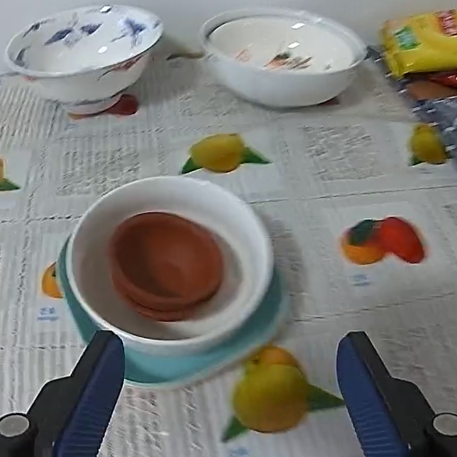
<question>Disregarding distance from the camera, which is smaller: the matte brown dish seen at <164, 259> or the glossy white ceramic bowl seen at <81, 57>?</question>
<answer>The matte brown dish</answer>
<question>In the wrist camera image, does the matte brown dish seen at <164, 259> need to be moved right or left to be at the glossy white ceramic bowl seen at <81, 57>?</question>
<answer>Left</answer>
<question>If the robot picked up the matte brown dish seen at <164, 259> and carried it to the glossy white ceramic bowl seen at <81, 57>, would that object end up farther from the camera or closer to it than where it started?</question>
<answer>Farther</answer>
